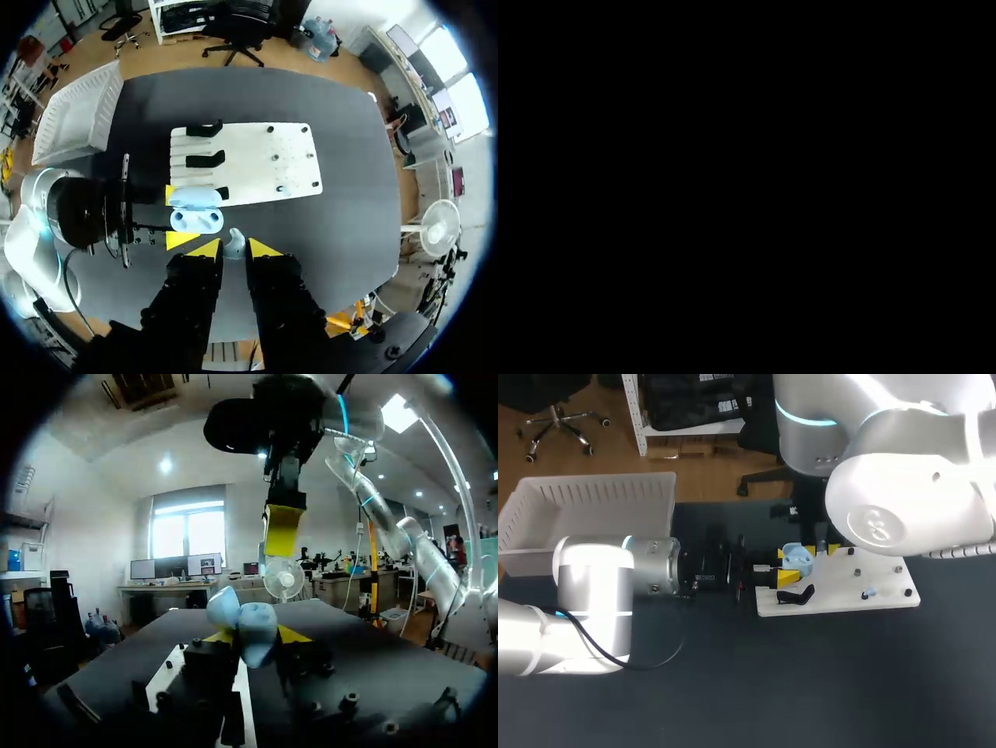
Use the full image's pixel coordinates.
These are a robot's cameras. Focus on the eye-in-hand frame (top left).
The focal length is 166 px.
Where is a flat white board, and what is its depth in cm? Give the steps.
Position in the image: (257, 156)
Opposite edges: (240, 123), (248, 204)
Size in the image = √((248 − 240)² + (204 − 123)²) = 81 px
Actual size ≈ 15.9 cm
Distance from the camera = focal length × actual size ÷ size in the image = 166 × 15.9 ÷ 81 = 32.6 cm
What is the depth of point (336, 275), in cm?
29.4
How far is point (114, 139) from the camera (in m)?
0.290
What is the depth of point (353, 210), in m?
0.324
